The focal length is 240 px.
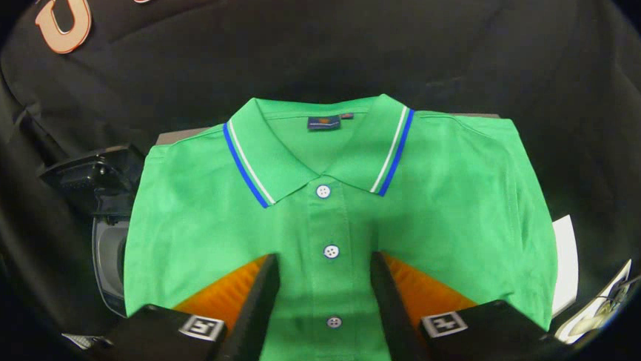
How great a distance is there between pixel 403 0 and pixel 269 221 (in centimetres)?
43.8

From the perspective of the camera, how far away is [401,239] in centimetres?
15.5

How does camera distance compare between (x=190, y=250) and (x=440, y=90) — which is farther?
(x=440, y=90)

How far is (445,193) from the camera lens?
17.1cm

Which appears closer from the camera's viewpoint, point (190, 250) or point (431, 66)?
point (190, 250)

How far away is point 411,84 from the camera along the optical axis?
482 mm

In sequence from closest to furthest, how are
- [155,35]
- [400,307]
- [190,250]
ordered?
1. [400,307]
2. [190,250]
3. [155,35]

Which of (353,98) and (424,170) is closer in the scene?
(424,170)

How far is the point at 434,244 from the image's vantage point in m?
0.150

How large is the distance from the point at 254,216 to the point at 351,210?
0.071 m

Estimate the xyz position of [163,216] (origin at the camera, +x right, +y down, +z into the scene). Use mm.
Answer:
(-137, 39, 174)

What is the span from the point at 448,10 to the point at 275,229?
49.9 cm

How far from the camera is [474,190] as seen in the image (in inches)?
6.68

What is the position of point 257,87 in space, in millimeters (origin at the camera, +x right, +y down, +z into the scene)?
(-138, -226, 465)

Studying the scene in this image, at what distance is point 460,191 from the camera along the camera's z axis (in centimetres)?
17.1

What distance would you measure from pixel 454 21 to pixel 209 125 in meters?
0.650

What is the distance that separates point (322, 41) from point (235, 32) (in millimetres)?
162

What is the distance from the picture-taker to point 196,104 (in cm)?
48.9

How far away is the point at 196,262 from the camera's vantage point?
15.2 cm

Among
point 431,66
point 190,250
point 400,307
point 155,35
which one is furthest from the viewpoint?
point 431,66

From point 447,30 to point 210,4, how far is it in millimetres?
450

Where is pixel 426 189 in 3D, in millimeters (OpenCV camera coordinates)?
(82, 9, 172)

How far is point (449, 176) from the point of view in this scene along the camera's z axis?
17.8 cm
